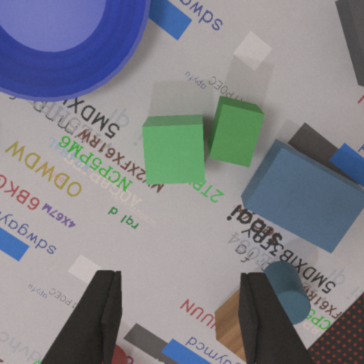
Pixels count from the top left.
1. What depth does the camera see the block located at 235,131 at? No need to be exact.
Around 30 centimeters.
2. Tell me the distance between the camera and the surface at 24,3. No need to be exact.
Around 32 centimeters.
3. Which of the surface at 344,32 or the surface at 262,232 is the shorter distance from the camera?
The surface at 344,32.
4. Would the cylinder located at 289,290 be more than 46 centimeters from the camera in this shot? (Y/N)
N.
5. The cube located at 174,149 is how far from the camera? No need to be exact.
Around 31 centimeters.
6. Taking depth into account, what's the distance between the block located at 235,131 and the cube located at 174,149? No need to be exact.
Around 4 centimeters.
7. I want to know how far the surface at 67,34 is from the camera. No need to be exact.
Around 33 centimeters.
8. How far into the scene is the surface at 313,148, counting from the camera? No need to be exact.
Around 35 centimeters.
